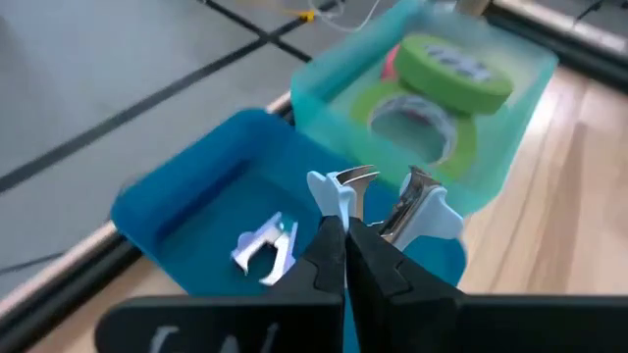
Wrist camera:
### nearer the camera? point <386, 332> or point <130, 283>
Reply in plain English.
Point <386, 332> is the nearer one.

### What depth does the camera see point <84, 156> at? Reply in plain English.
Around 121.9 centimeters.

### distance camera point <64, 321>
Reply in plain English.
Point <64, 321> sits about 19.8 centimeters away.

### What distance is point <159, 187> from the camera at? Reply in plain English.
About 20.4 centimeters from the camera.

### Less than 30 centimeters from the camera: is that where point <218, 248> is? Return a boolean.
True

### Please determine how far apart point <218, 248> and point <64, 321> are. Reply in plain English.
~10.1 centimeters

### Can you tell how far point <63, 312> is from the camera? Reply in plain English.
19.7 centimeters or so.

